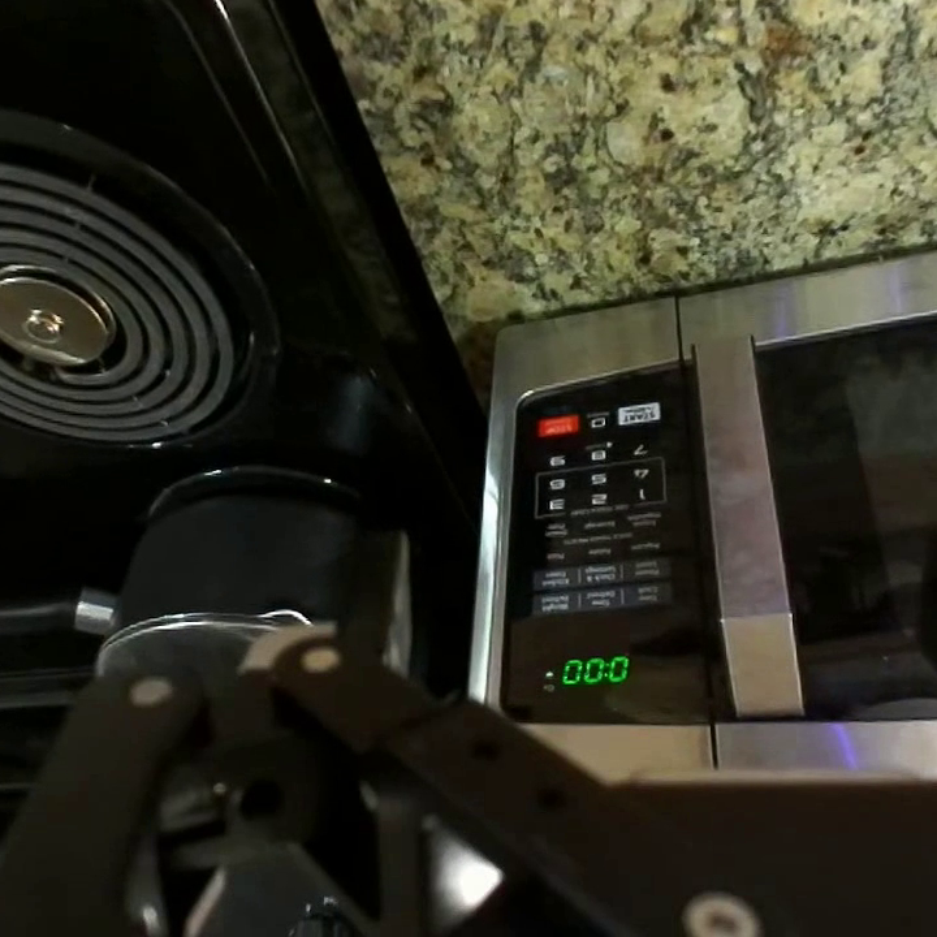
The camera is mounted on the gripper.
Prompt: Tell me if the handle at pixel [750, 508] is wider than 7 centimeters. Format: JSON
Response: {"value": false}

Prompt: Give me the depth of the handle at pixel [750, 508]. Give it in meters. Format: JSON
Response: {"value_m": 0.409}

